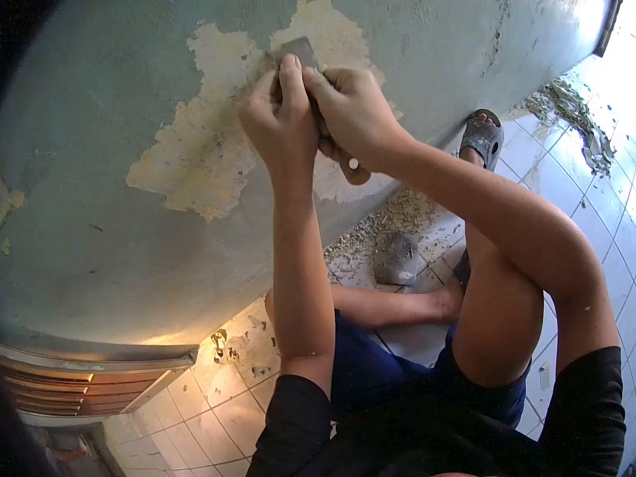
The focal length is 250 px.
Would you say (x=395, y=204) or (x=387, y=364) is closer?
(x=387, y=364)

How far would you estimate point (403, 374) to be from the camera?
0.452m

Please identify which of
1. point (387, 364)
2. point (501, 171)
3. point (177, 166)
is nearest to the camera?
point (177, 166)

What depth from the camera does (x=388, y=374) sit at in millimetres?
463

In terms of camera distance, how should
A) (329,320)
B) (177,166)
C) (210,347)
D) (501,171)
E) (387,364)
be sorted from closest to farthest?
(177,166)
(329,320)
(387,364)
(501,171)
(210,347)

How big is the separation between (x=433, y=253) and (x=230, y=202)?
1.652 feet

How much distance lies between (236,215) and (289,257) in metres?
0.167

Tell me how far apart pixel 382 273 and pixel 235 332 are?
0.479 meters

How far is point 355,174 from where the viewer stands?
252 millimetres

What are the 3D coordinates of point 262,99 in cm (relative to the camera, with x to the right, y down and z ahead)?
(-5.6, -12.9, 20.0)

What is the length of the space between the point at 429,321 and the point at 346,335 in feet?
0.648

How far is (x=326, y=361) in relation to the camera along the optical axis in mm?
318

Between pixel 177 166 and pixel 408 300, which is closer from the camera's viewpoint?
pixel 177 166

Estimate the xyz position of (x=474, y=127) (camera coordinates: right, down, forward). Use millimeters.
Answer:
(398, -295, 496)

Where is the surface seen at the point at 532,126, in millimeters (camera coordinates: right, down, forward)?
(781, -429, 575)

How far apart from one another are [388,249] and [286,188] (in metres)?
0.443

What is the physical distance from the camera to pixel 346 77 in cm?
19.3

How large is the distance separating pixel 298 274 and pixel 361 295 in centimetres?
29.7

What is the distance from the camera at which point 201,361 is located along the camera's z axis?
712 millimetres

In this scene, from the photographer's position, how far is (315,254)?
274 millimetres

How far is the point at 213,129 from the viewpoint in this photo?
243mm

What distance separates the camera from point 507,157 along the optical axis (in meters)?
0.589

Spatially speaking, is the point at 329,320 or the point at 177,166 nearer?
the point at 177,166
